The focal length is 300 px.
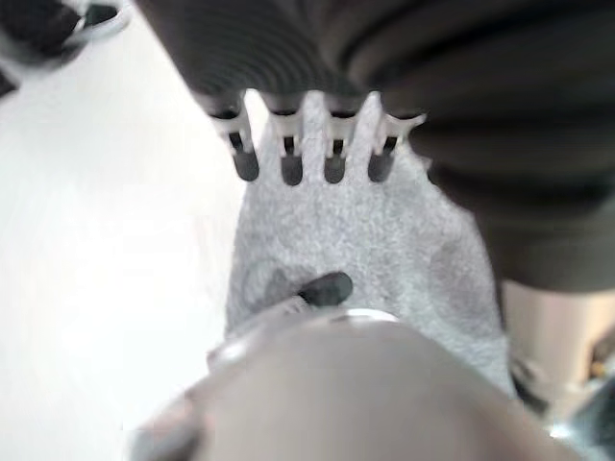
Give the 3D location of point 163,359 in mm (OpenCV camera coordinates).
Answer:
(-320, 235, 639)

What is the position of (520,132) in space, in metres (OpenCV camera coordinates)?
(0.041, -0.024, 0.060)

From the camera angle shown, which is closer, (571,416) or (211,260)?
(571,416)

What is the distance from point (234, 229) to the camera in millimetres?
680

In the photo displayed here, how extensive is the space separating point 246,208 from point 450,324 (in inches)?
20.09

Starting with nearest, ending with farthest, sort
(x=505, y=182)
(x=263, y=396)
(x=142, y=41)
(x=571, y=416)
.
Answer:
1. (x=505, y=182)
2. (x=263, y=396)
3. (x=571, y=416)
4. (x=142, y=41)

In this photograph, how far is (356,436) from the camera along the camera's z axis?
0.492 ft

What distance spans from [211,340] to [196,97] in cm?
61.9

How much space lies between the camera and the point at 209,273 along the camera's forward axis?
0.666 meters

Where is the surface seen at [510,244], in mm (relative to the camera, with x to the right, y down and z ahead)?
(64, -2, 98)

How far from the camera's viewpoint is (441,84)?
0.062 metres

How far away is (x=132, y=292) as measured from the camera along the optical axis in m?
0.664

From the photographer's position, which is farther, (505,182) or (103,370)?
(103,370)

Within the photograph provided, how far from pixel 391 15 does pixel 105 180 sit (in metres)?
0.832

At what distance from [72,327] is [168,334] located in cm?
21.3

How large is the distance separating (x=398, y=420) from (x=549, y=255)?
0.358 feet

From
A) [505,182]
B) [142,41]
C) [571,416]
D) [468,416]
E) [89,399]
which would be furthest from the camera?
[142,41]

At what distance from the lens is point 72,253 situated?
681mm

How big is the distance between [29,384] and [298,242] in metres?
0.650

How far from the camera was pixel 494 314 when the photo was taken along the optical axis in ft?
2.089

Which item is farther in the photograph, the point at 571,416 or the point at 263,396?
the point at 571,416

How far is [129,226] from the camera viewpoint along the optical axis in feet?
2.254

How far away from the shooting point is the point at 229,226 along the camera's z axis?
682mm
